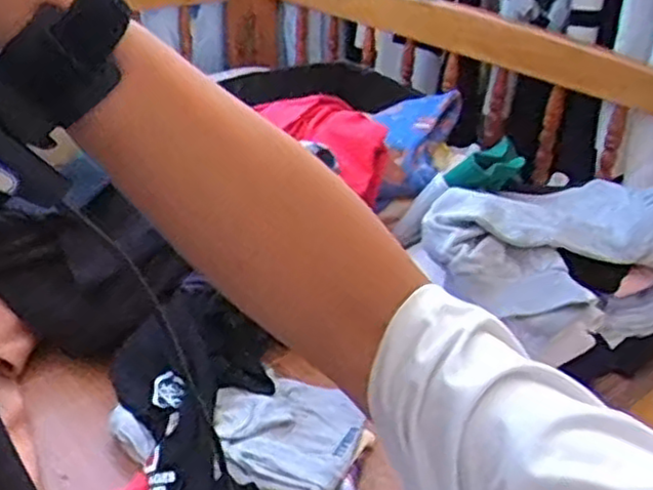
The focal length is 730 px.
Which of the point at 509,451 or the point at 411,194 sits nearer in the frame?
the point at 509,451

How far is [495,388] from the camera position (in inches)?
11.70

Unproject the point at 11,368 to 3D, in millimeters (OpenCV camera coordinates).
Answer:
(-379, 149, 877)

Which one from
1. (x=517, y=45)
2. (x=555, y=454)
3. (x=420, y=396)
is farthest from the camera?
(x=517, y=45)

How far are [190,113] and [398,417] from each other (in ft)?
0.507

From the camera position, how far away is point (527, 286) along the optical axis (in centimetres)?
86.1

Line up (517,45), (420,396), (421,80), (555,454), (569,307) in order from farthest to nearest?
(421,80), (517,45), (569,307), (420,396), (555,454)

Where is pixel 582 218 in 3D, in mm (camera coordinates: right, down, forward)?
(326, -33, 938)

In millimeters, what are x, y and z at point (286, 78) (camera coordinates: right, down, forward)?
(-81, -337, 1480)

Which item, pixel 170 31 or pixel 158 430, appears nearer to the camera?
pixel 158 430

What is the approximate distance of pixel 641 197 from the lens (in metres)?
0.986

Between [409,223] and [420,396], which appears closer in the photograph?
[420,396]

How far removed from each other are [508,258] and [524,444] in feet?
2.023

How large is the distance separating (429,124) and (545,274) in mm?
306

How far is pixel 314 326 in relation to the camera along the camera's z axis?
332 millimetres

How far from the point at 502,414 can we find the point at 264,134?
0.487ft

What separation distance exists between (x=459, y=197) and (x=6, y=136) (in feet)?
2.260

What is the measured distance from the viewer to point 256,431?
0.765 m

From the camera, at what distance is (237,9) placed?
5.526 ft

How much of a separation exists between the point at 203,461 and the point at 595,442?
531 millimetres

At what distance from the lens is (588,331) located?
89.1cm

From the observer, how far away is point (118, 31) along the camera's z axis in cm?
27.3

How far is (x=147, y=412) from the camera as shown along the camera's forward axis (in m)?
0.790
